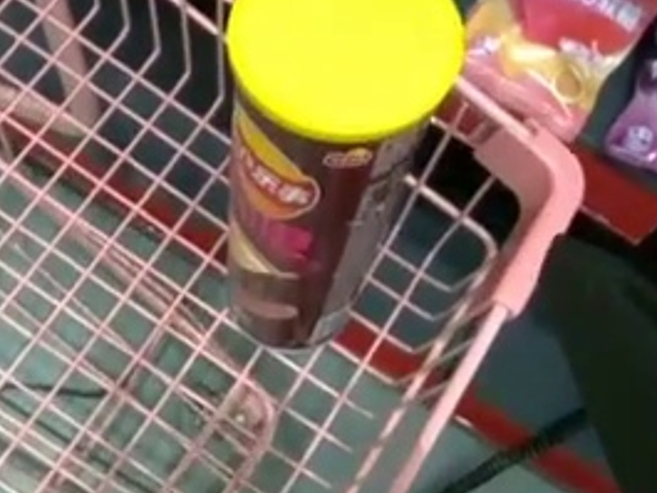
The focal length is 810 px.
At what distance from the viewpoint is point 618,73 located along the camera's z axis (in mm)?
650

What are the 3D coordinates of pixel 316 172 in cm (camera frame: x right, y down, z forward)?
(-0.4, -2.3, 25.4)

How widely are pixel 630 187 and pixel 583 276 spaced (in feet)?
1.75

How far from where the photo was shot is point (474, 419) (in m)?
1.00

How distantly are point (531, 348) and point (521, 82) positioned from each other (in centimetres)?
46.8

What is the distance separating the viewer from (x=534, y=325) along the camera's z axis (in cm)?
102.3

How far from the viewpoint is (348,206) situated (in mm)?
275

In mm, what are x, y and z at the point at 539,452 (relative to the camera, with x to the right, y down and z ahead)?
(237, 237, 975)

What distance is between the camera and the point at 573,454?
3.279ft

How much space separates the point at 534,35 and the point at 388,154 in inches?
16.21

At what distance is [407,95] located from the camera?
0.24 metres

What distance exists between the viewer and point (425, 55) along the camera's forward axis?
0.25 m

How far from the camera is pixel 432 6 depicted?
0.25 m

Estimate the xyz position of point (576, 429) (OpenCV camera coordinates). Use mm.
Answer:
(279, 212, 984)

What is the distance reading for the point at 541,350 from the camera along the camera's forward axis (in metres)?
1.02
